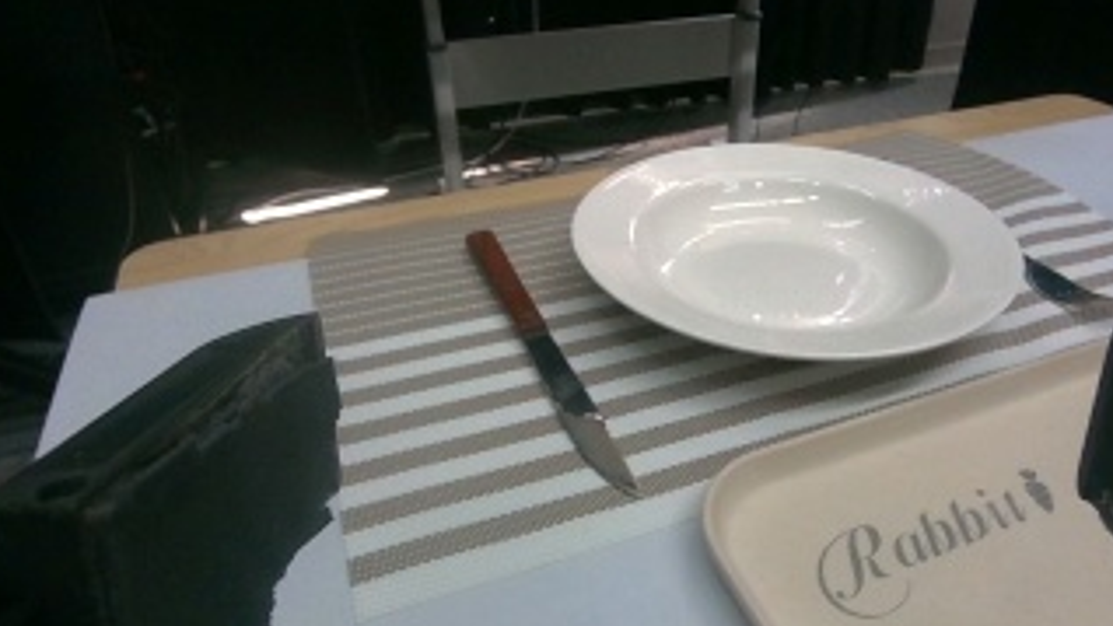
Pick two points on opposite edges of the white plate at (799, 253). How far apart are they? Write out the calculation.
Actual size ~ 20.4 cm
Edge pixels: (577, 221), (1017, 283)
Size in pixels = sqrt((1017 - 577)**2 + (283 - 221)**2) = 444 px
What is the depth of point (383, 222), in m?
0.49
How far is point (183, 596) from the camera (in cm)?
6.5
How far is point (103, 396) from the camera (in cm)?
31.9
